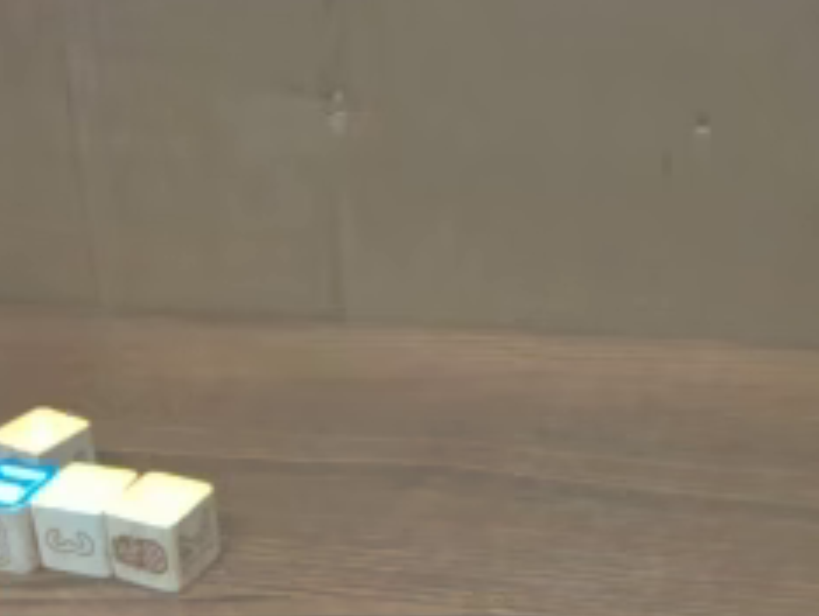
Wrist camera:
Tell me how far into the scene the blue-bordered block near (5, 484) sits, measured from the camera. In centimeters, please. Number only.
42.8
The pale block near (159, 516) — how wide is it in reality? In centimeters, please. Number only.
3.9
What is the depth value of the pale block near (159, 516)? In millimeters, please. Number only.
411
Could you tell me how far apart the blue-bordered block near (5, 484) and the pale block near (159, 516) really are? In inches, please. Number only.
2.6
